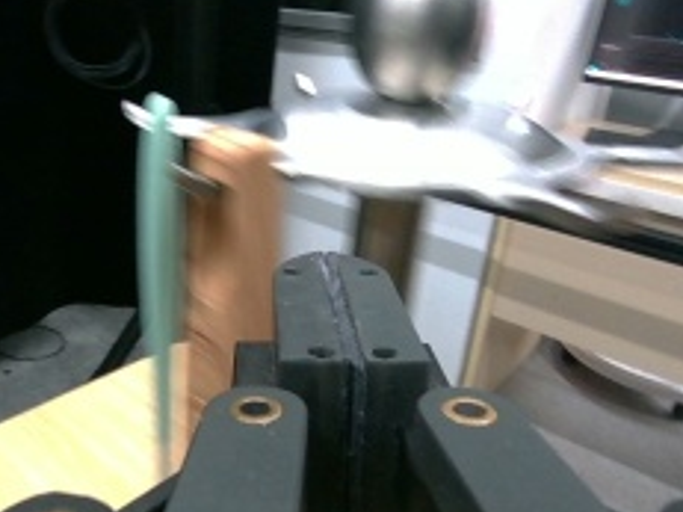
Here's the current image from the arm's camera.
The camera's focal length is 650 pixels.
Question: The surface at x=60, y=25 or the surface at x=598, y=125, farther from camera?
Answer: the surface at x=598, y=125

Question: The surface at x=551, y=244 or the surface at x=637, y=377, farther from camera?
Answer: the surface at x=637, y=377

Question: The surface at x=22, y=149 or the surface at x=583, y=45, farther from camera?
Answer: the surface at x=583, y=45

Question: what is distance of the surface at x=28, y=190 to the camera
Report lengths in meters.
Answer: about 1.47 m

